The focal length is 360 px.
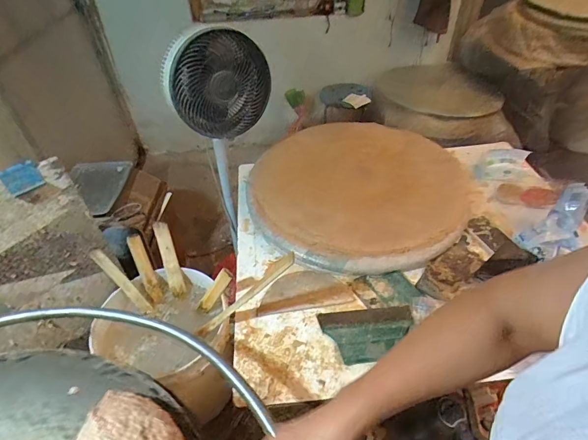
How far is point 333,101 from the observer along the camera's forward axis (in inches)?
81.96

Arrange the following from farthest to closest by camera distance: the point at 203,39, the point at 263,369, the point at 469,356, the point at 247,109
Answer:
the point at 247,109 > the point at 203,39 > the point at 263,369 > the point at 469,356

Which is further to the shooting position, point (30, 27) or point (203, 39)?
point (30, 27)

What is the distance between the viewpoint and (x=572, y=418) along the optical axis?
9.58 inches

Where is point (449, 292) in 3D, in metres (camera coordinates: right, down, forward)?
(0.350, 0.164, 0.816)

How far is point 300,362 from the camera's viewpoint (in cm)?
71.9

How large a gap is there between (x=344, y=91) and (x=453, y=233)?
132.3 cm

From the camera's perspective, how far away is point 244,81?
1.032 meters

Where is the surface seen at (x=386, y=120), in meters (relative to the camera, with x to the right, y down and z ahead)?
(0.535, -0.578, 2.098)

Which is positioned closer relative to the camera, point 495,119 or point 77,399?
point 77,399

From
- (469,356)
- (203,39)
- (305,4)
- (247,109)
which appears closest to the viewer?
(469,356)

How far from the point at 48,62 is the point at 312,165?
61.97 inches

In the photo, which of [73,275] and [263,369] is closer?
[263,369]

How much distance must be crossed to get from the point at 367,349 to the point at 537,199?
642mm

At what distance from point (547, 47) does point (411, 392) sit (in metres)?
2.066

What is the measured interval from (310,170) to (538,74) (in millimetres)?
1479

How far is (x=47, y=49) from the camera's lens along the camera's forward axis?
5.653ft

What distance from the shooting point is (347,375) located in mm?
693

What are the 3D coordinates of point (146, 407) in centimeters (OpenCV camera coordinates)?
(-18.2, 23.2, 44.6)

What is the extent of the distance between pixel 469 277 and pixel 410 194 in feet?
1.005

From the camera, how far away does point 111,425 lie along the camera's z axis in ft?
1.349

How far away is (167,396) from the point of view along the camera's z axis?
0.500 metres

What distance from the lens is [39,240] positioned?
2.704 ft
